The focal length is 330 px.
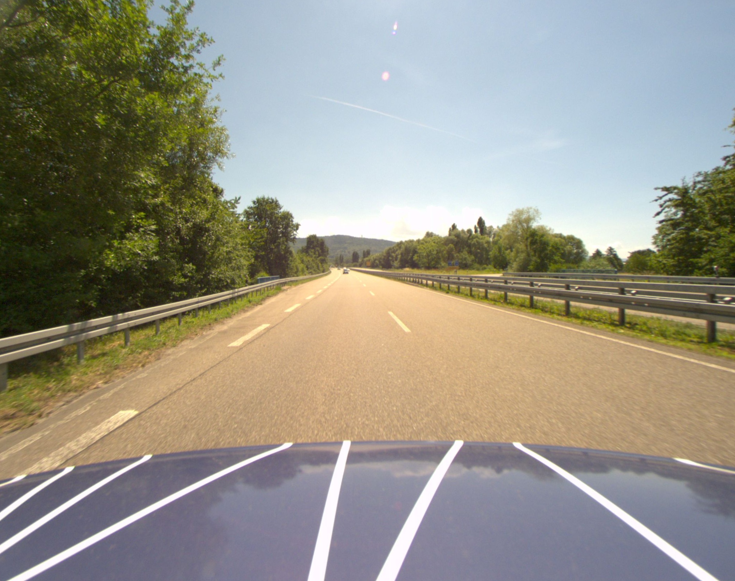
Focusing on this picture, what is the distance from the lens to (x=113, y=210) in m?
6.76

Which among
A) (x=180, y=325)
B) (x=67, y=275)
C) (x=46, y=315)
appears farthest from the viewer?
(x=180, y=325)

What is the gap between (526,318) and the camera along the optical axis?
1056 centimetres

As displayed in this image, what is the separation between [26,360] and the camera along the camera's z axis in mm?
4172

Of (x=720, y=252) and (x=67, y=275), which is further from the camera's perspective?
(x=720, y=252)

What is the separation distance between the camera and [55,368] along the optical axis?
569 cm

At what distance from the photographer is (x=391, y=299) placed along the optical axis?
17704 millimetres

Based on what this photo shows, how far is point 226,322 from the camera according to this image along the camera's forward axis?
422 inches

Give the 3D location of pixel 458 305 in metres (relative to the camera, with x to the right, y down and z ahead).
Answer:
(3.76, 0.60, 14.22)

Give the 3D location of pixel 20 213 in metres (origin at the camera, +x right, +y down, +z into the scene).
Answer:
(-6.67, -1.47, 5.89)

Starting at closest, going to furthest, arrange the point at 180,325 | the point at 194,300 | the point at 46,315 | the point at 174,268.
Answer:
the point at 46,315 < the point at 180,325 < the point at 174,268 < the point at 194,300

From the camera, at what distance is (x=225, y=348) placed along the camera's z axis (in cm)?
722

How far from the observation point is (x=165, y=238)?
11279 millimetres

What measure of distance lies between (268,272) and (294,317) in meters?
35.1

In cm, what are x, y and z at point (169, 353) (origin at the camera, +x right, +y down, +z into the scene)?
(-416, 132, 672)

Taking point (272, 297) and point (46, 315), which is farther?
point (272, 297)

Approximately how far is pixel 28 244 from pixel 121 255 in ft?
6.71

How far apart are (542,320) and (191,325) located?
10385 mm

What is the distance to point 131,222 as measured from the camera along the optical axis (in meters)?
6.88

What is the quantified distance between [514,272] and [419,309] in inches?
1493

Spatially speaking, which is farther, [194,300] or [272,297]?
[272,297]

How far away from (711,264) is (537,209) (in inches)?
1289

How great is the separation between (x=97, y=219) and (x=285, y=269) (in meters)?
39.5
